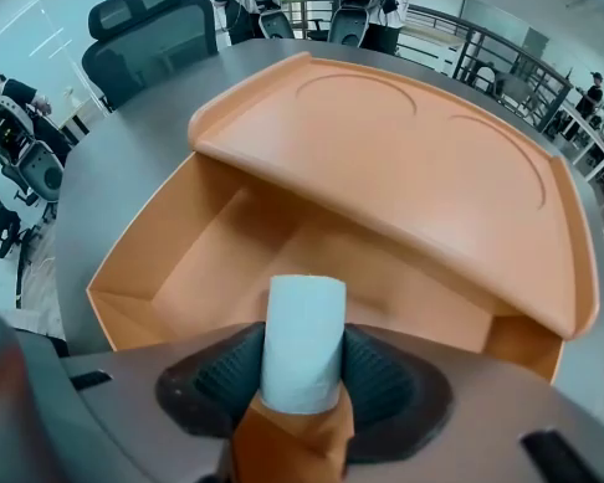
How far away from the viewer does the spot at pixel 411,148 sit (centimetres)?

Around 8.5 cm.

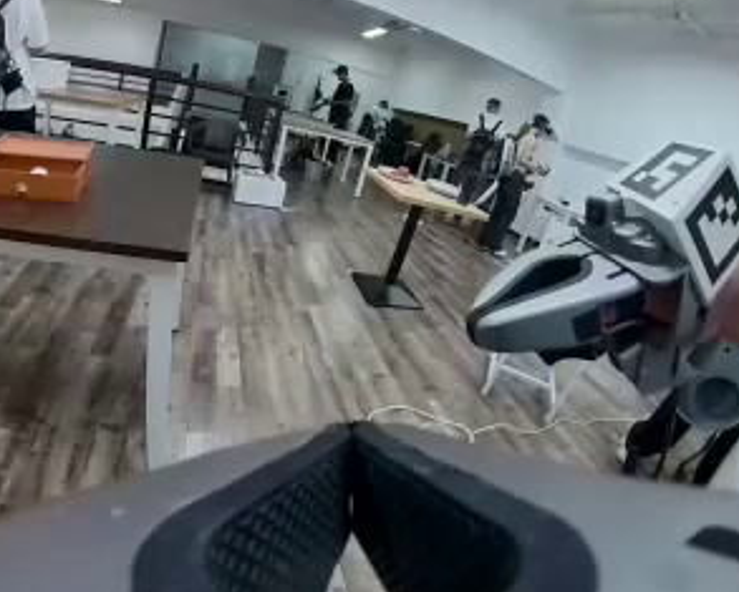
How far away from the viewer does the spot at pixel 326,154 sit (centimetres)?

Around 558.5 cm.

